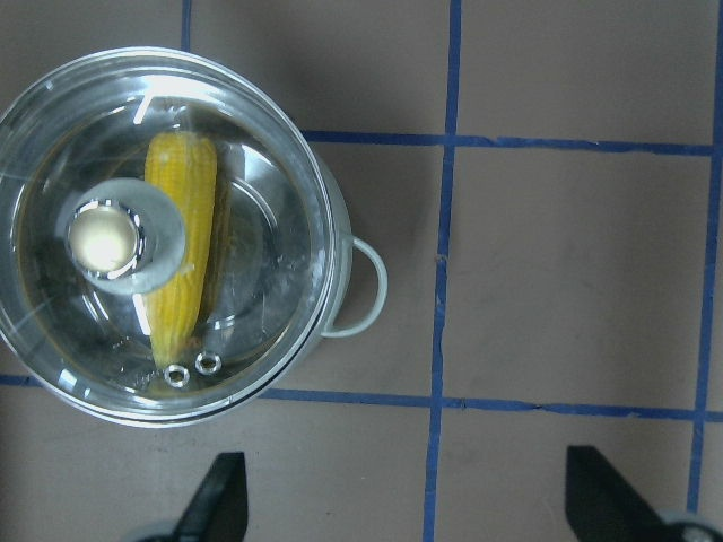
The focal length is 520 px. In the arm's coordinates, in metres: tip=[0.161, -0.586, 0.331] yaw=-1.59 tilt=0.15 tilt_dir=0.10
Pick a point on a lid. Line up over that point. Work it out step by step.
Lid: pixel (166, 220)
Where the gripper would land: (387, 351)
Offset right in the image: about -0.137 m
Offset up in the image: about 0.100 m
Image right, in the arm's axes = (cos(yaw), sin(yaw)) = (cos(-1.59), sin(-1.59)) = (-0.019, -1.000)
Image up, in the arm's axes = (-sin(yaw), cos(yaw)) = (1.000, -0.019)
Move = offset right * image right + offset up * image up = -0.137 * (-0.019, -1.000) + 0.100 * (1.000, -0.019) = (0.103, 0.135) m
Target = tip + move = (0.161, -0.586) + (0.103, 0.135) = (0.264, -0.451) m
Distance to move = sqrt(0.103^2 + 0.135^2) = 0.170 m
Lined up before moving (within 0.02 m)? 0.170 >= 0.02, so no
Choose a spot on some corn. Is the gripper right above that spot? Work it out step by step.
Corn: pixel (182, 157)
Where the gripper would land: (387, 351)
Offset right in the image: about -0.149 m
Offset up in the image: about 0.156 m
Image right, in the arm's axes = (cos(yaw), sin(yaw)) = (cos(-1.59), sin(-1.59)) = (-0.019, -1.000)
Image up, in the arm's axes = (-sin(yaw), cos(yaw)) = (1.000, -0.019)
Move = offset right * image right + offset up * image up = -0.149 * (-0.019, -1.000) + 0.156 * (1.000, -0.019) = (0.159, 0.146) m
Target = tip + move = (0.161, -0.586) + (0.159, 0.146) = (0.320, -0.440) m
Distance to move = sqrt(0.159^2 + 0.146^2) = 0.216 m
Lined up (within 0.02 m)? 0.216 >= 0.02, so no
